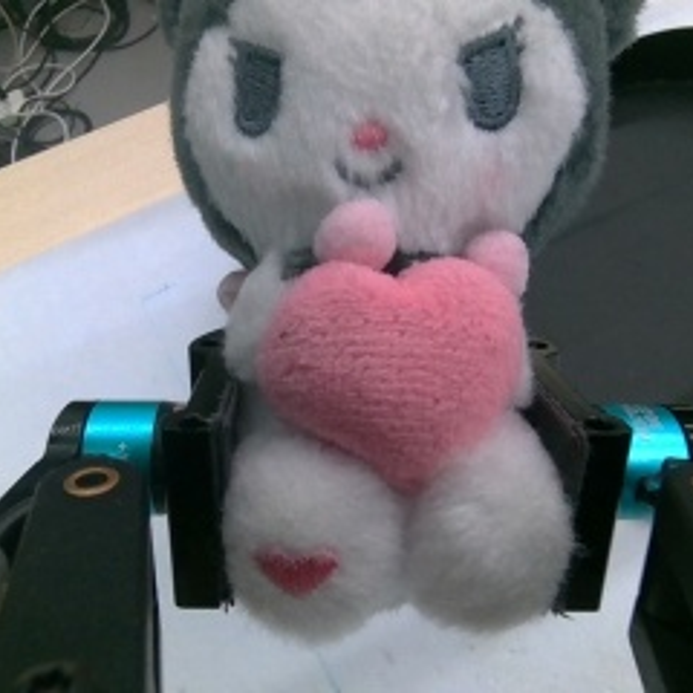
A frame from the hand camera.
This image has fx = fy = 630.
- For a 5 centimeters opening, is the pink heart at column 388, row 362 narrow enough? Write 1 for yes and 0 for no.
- 1
